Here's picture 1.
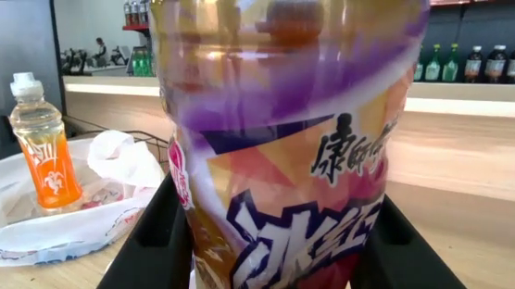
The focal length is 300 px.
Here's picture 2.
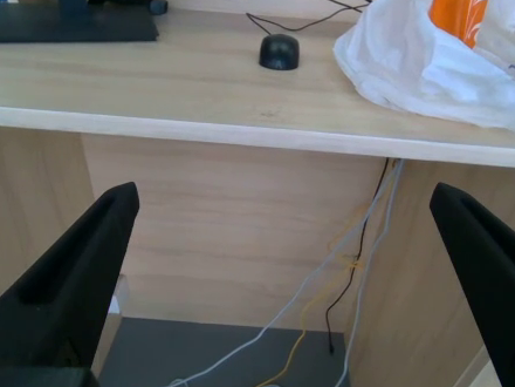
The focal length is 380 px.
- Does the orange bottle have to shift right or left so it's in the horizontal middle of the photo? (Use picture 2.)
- left
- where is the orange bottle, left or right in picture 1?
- left
